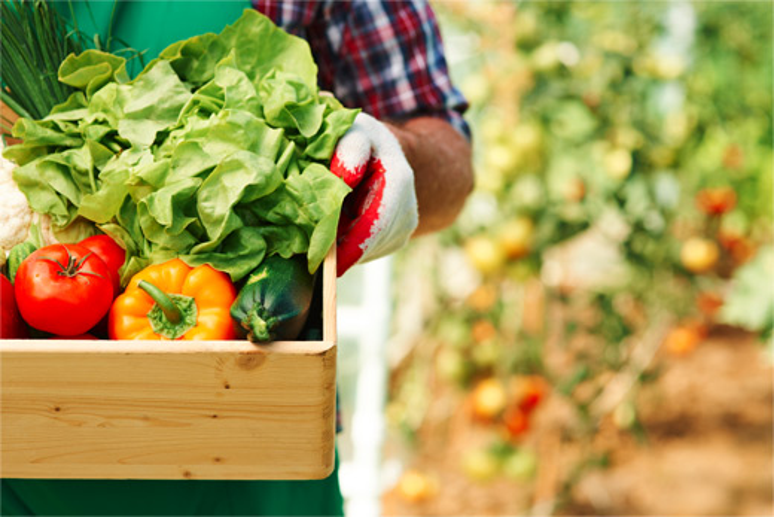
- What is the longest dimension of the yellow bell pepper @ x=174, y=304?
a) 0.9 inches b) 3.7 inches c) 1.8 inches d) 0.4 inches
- b
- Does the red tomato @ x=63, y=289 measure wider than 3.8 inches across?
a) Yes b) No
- b
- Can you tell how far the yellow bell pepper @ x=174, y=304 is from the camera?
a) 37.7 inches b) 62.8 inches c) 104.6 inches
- a
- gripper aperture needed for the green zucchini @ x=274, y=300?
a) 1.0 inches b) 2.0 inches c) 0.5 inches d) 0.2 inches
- b
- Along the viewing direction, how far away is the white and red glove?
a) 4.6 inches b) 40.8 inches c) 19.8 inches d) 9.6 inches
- b
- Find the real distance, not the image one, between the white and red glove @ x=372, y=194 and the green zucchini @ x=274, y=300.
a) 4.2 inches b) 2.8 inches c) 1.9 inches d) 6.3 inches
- d
